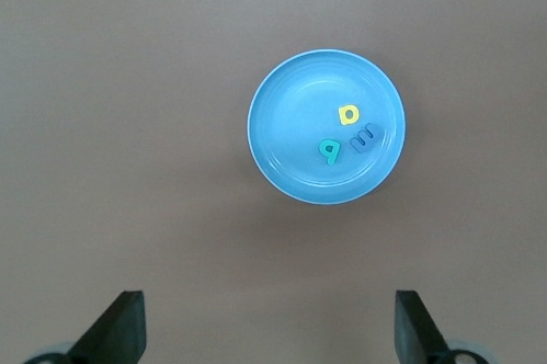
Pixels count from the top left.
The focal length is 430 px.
Aligning the claw with the blue plate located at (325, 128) in the gripper's own frame takes 4.4 centimetres to the right and 4.2 centimetres up.
The camera is separated from the blue plate by 54.7 centimetres.
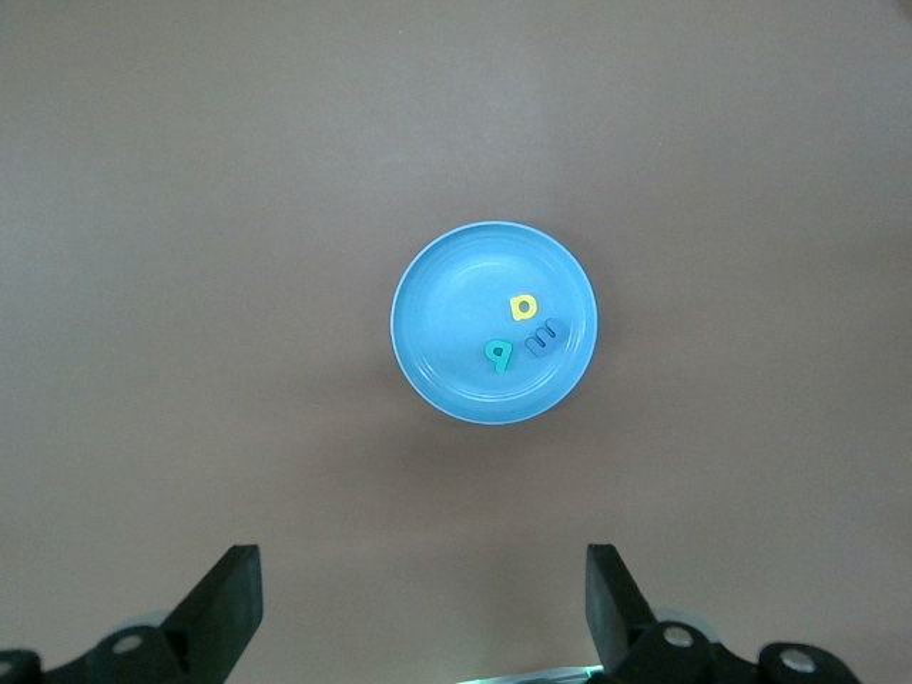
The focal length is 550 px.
Aligning the claw with the blue plate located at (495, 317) in the gripper's own frame takes 4.4 centimetres to the right and 5.9 centimetres up.
The camera is separated from the blue plate by 54.2 centimetres.
